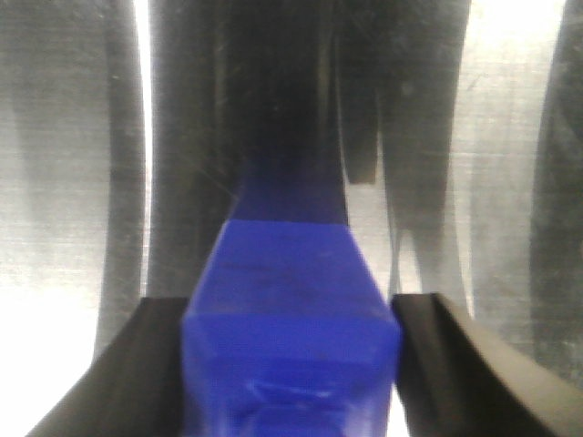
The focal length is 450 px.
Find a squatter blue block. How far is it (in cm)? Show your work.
Pixel: (292, 332)
Edges: (182, 328), (399, 328)
Span in the image = 399 - 182 = 217 px
Actual span ≈ 4.1 cm
Depth = focal length × actual span / span in the image = 450 × 4.1 / 217 = 8.5 cm
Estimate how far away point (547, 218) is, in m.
0.16
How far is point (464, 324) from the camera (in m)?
0.09
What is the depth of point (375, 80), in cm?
15.0
